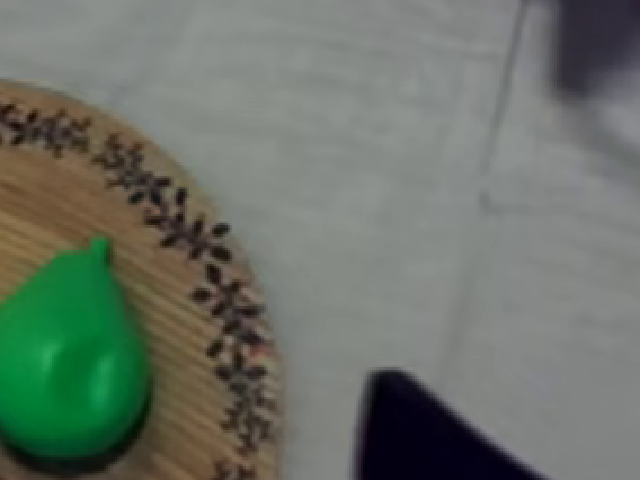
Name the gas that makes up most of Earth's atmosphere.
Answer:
nitrogen
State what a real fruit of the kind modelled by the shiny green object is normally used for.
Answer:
eating
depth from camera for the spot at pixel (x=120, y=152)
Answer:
Roughly 39.4 centimeters.
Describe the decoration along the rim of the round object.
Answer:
dark leafy floral pattern
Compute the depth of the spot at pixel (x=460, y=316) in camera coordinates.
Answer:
Roughly 38.0 centimeters.
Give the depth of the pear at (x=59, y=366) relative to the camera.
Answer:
Roughly 30.5 centimeters.
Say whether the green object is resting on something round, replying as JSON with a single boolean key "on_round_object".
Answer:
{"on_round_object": true}
